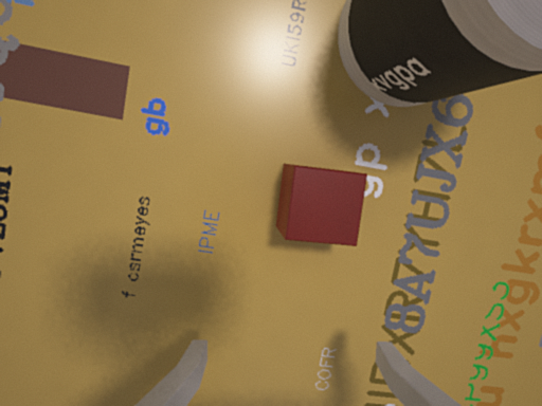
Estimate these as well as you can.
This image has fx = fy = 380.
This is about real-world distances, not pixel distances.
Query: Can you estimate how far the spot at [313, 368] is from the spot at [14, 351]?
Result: 141 mm
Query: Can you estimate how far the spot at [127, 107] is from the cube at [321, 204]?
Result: 94 mm
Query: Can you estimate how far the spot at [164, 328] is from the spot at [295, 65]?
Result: 137 mm
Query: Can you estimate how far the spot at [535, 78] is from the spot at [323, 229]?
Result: 135 mm
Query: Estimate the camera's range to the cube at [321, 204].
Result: 152 mm
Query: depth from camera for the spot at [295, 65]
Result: 173 mm
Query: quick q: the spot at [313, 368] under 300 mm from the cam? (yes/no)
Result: yes
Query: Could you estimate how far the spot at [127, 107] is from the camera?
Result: 167 mm
